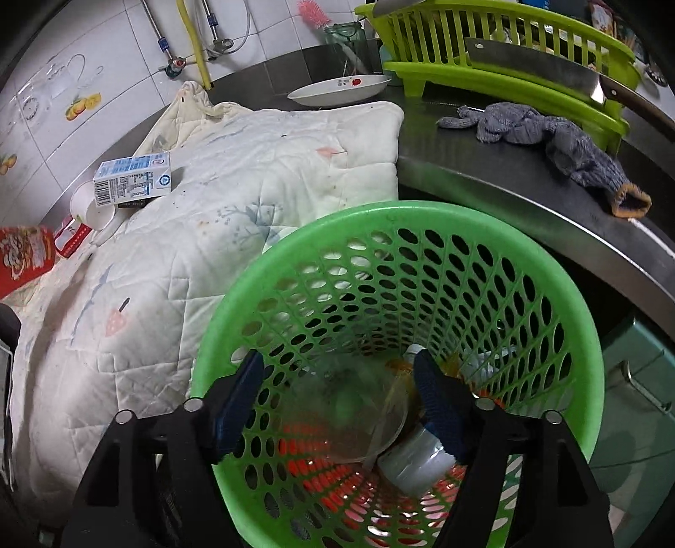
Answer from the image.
| the blue-white milk carton at x=133, y=179 z distance from camera | 21.8 centimetres |
| range to pixel x=302, y=114 | 30.8 centimetres |
| pixel x=195, y=213 distance from the blue-white milk carton at x=133, y=179 | 13.6 centimetres |
